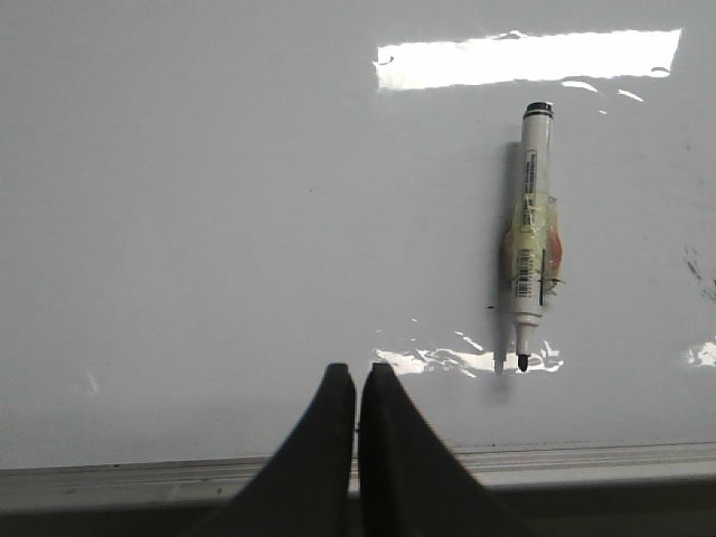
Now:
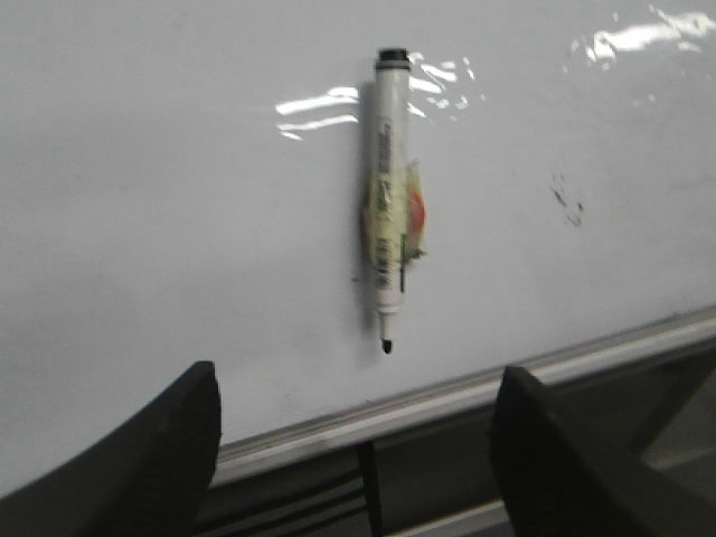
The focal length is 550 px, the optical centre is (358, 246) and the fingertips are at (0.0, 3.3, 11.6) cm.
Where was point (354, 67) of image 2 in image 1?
[501, 131]
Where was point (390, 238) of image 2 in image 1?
[532, 249]
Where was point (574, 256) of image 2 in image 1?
[714, 332]
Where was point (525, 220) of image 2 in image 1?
[659, 284]
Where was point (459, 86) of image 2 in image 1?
[591, 158]
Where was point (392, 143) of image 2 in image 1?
[536, 169]
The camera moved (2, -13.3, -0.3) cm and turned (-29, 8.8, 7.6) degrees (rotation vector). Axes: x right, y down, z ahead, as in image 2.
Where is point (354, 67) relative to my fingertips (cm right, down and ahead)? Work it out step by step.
Same point in image 1: (501, 131)
Lens distortion: small
Corrected for the turn = (501, 131) rotated by (29, -8.8, -7.6) degrees = (398, -238)
Parallax in y = -238 - 67 = -305 px
Pixels from centre = -238 - 246 = -484 px
Depth = (focal length * move down - pixels from centre * move ahead) / parallax = (550 * (-13.3) - (-484) * (-0.3)) / (-305) = (-7315 - 145.2) / (-305) = -7460.2 / (-305) = 24.5 cm
Right of the camera = (x - centre x) * depth / focal length = (354 - 358) * 24.5 / 550 = -0.2 cm
Down from the camera = (y - centre y) * depth / focal length = (67 - 246) * 24.5 / 550 = -8.0 cm
From the fingertips = (right, down, depth) - fingertips = (-0.2, -8.0, 24.5) - (0.0, 3.3, 11.6) = (-0.2, -11.3, 12.9) cm
Between the fingers? no
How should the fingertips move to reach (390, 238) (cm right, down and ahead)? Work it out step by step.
Same point in image 1: (532, 249)
Lens distortion: small
Corrected for the turn = (532, 249) rotated by (29, -8.8, -7.6) degrees = (438, -70)
Parallax in y = -70 - 238 = -308 px
Pixels from centre = -70 - 246 = -316 px
Depth = (focal length * move down - pixels from centre * move ahead) / parallax = (550 * (-13.3) - (-316) * (-0.3)) / (-308) = (-7315 - 94.8) / (-308) = -7409.8 / (-308) = 24.1 cm
Right of the camera = (x - centre x) * depth / focal length = (390 - 358) * 24.1 / 550 = 1.4 cm
Down from the camera = (y - centre y) * depth / focal length = (238 - 246) * 24.1 / 550 = -0.4 cm
From the fingertips = (right, down, depth) - fingertips = (1.4, -0.4, 24.1) - (0.0, 3.3, 11.6) = (1.4, -3.7, 12.5) cm
Between the fingers? no
